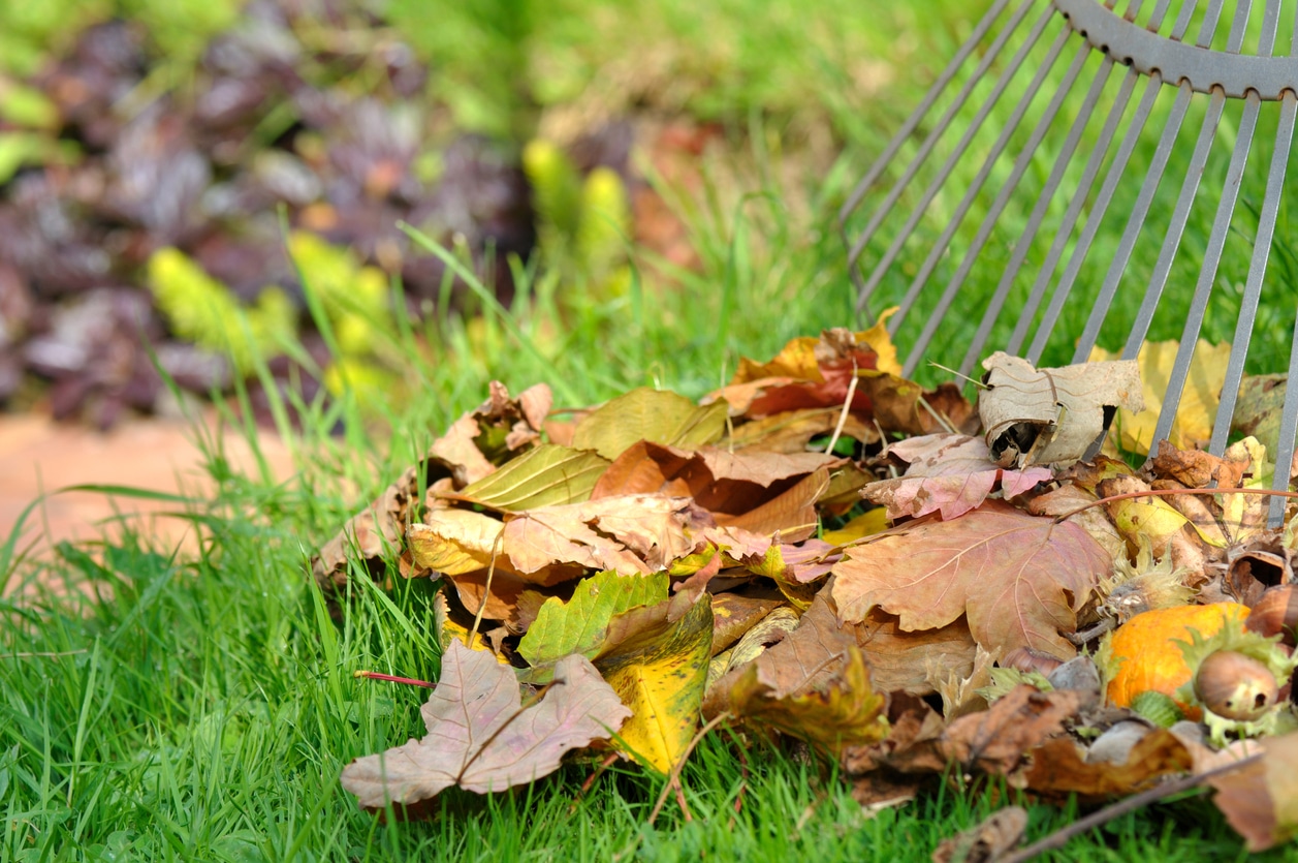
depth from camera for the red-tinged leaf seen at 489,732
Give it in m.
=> It's 0.522 meters away.
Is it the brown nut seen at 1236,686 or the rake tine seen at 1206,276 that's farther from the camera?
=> the rake tine
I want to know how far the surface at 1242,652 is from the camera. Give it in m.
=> 0.490 meters or so.
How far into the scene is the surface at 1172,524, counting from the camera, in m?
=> Approximately 0.563 meters.
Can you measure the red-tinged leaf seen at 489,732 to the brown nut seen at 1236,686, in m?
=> My estimate is 0.234 meters.
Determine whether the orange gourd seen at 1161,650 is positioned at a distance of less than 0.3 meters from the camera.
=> nope
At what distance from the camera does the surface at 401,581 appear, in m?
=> It's 0.628 meters away.
